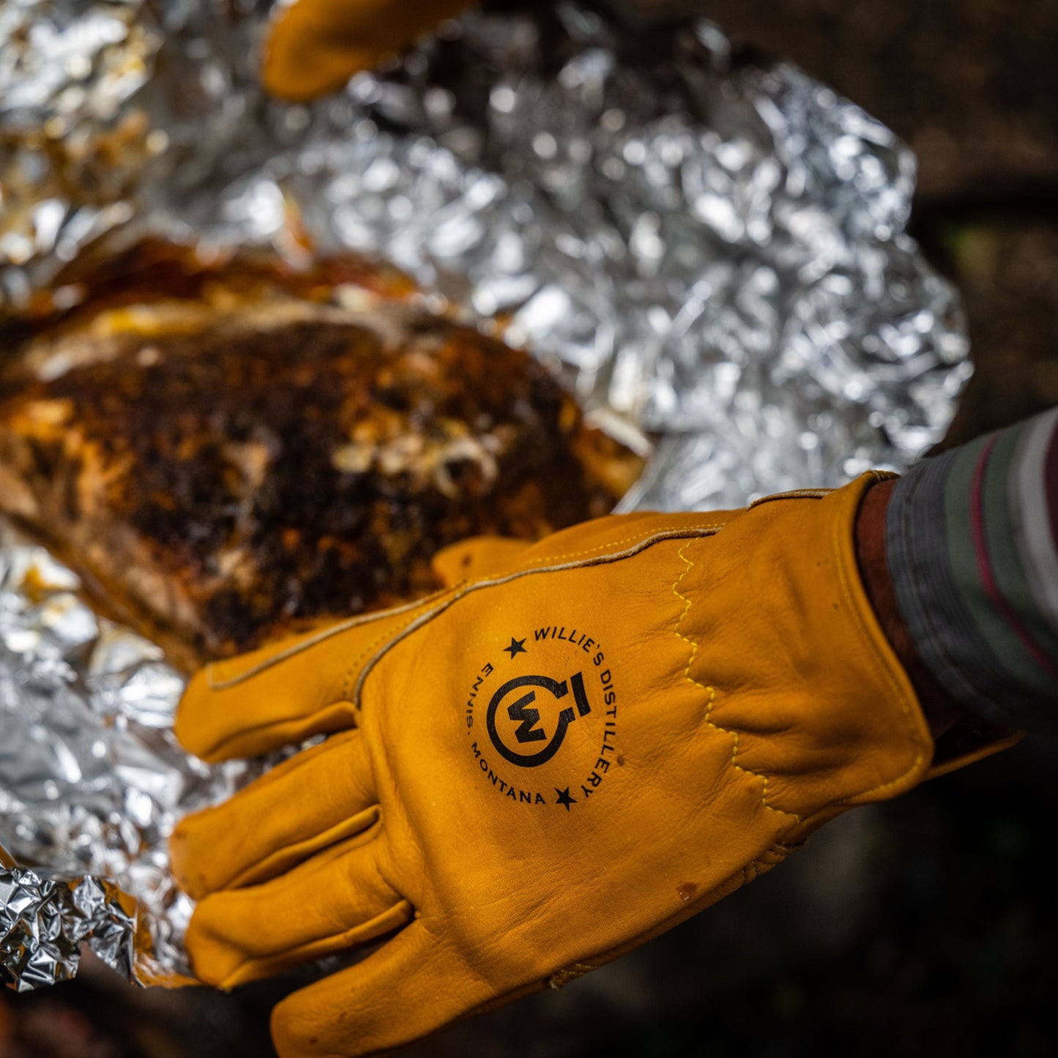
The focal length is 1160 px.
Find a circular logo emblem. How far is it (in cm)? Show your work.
Location: (545, 718)
Edge pixels: (541, 805), (549, 625)
Size in the image = √((549 - 541)² + (805 - 625)²) = 180 px
Physical size ≈ 5.7 cm
Depth = focal length · physical size / size in the image = 1160 · 5.7 / 180 = 36.7 cm
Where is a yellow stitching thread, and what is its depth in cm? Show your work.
Location: (712, 693)
Edge pixels: (678, 551), (799, 822)
Size in the image = √((799 - 678)² + (822 - 551)²) = 297 px
Physical size ≈ 9.0 cm
Depth = focal length · physical size / size in the image = 1160 · 9.0 / 297 = 35.2 cm
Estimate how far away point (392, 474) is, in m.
0.51
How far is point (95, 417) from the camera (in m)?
0.51
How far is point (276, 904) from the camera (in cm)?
41.8
